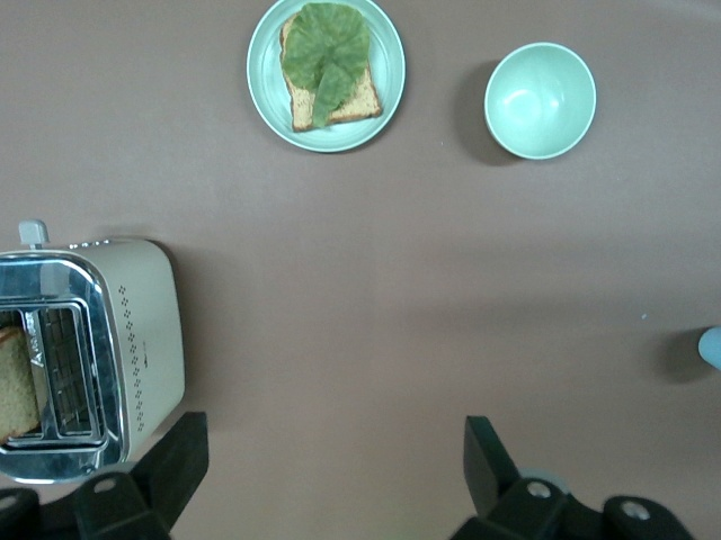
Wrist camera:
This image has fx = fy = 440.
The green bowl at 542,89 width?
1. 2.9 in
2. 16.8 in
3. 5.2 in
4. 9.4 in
3. 5.2 in
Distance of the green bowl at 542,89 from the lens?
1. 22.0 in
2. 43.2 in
1. 22.0 in
